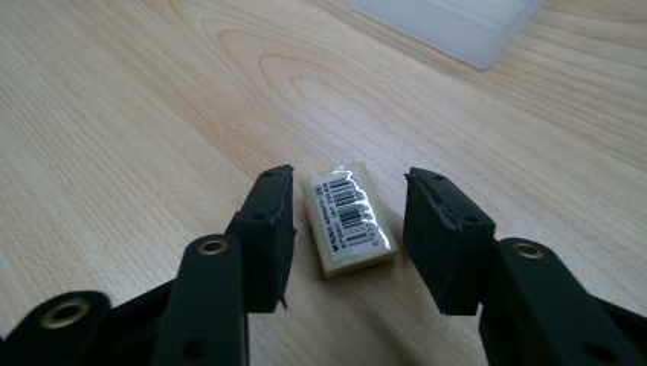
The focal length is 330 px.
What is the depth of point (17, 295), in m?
0.112
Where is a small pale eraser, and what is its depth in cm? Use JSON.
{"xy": [353, 238], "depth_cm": 10.3}
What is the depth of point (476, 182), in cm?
11.7
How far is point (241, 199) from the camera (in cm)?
12.1
